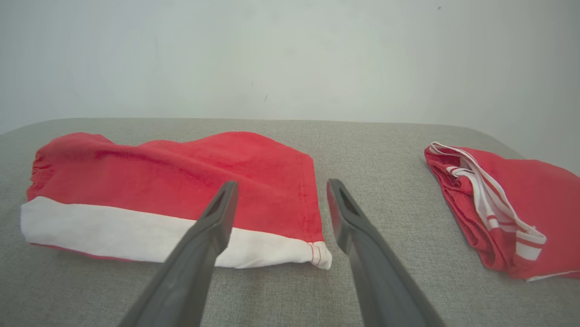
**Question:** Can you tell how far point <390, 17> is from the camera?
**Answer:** roughly 0.475 metres

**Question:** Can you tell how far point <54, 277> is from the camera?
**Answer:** roughly 0.175 metres

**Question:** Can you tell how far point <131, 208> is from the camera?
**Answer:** roughly 0.190 metres

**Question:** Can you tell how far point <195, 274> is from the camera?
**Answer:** roughly 0.068 metres

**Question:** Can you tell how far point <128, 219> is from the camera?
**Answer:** roughly 0.176 metres

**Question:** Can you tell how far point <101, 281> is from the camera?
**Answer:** roughly 0.174 metres

